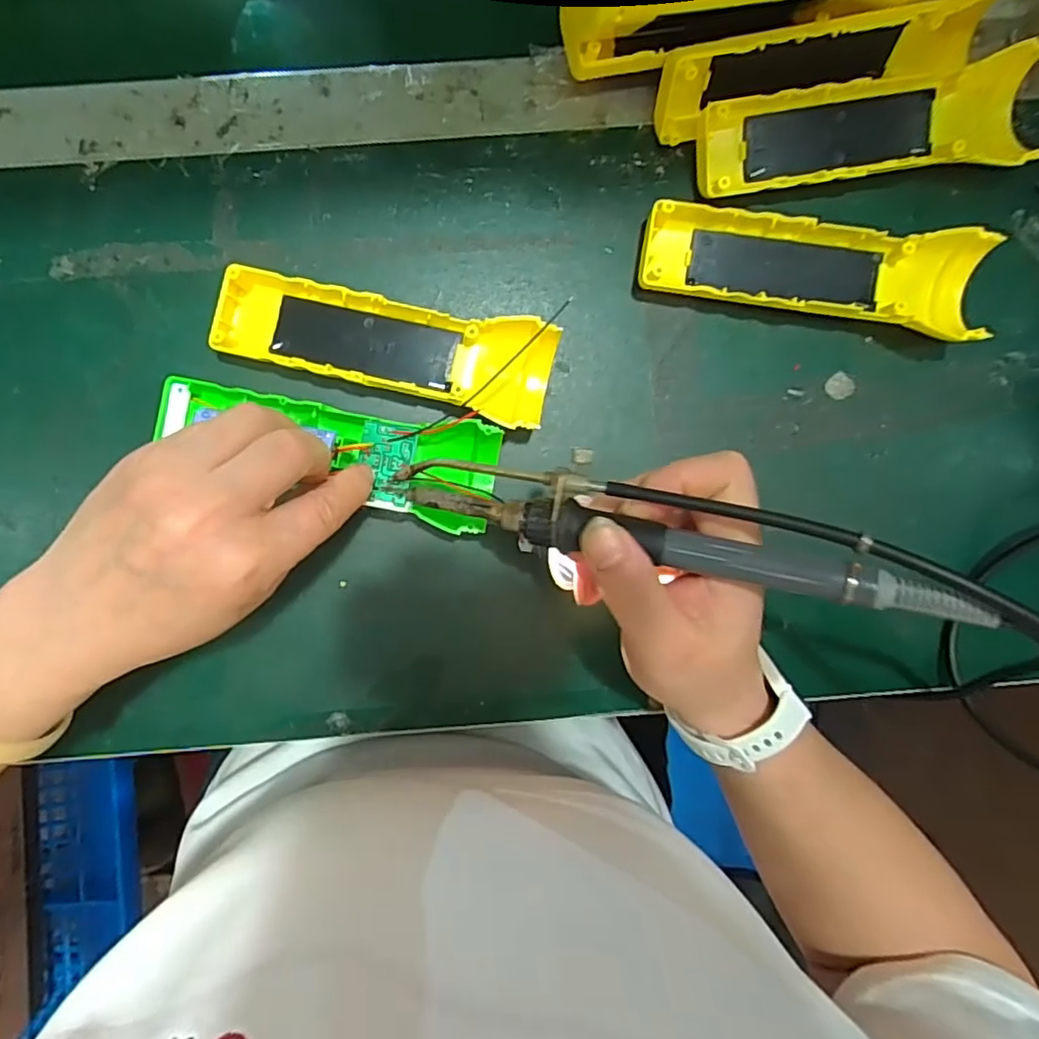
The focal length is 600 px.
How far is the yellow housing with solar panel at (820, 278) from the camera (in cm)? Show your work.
Edges: (640, 253), (969, 282)
Actual size ≈ 16.4 cm
Size in the image = √((969 - 640)² + (282 - 253)²) = 330 px
Distance from the camera = focal length · actual size / size in the image = 600 · 16.4 / 330 = 29.8 cm
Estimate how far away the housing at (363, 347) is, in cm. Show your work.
Edges: (216, 300), (548, 378)
Actual size ≈ 16.7 cm
Size in the image = √((548 - 216)² + (378 - 300)²) = 341 px
Distance from the camera = focal length · actual size / size in the image = 600 · 16.7 / 341 = 29.4 cm
